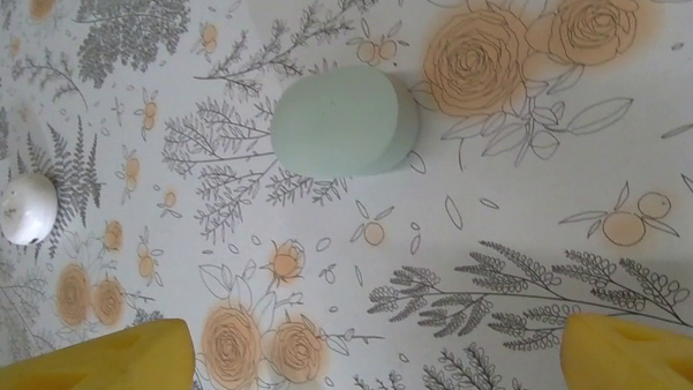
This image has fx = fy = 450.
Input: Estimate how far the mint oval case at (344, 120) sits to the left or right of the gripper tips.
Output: 1.1 cm left.
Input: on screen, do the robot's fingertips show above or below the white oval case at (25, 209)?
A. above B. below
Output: B
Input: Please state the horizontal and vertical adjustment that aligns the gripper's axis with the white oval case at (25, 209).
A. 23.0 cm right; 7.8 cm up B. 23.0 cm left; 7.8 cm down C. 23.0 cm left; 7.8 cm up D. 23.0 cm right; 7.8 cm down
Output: B
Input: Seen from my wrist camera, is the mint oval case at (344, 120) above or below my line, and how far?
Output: 1.7 cm up.
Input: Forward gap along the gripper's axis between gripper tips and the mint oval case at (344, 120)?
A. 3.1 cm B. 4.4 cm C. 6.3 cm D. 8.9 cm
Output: D
